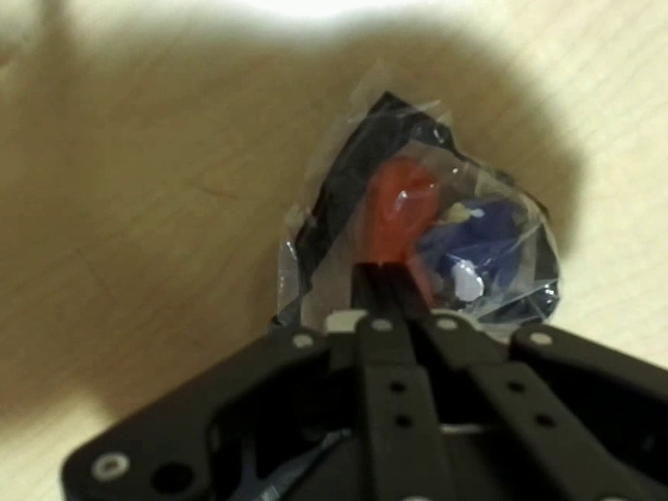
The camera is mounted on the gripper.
1. How much distance separates the camera from the crumpled paper at pixel [474, 239]? Reply in plain English.
185mm, roughly.
2. Give me the range from the camera to the point at [615, 296]. Reply in plain English.
Depth: 249mm.
3. Can you tell how far the point at [225, 123] is from the camera? Reply in plain English.
Its depth is about 220mm.
4. Estimate the true distance between the point at [607, 205] and the crumpled paper at pixel [474, 239]. Reply in plain English.
83mm or so.
5. Give the depth of the point at [542, 135] relative to the camera. Reply in plain English.
227mm from the camera.
6. Depth reading at the point at [607, 205]? Reply in plain English.
The camera is 236mm from the point at [607, 205].
7. Does the camera see the point at [414, 457] at a greater distance than the point at [237, 212]? Answer yes or no.
no
8. Looking at this photo, what's the depth of the point at [568, 308]? Reply in plain English.
About 250mm from the camera.
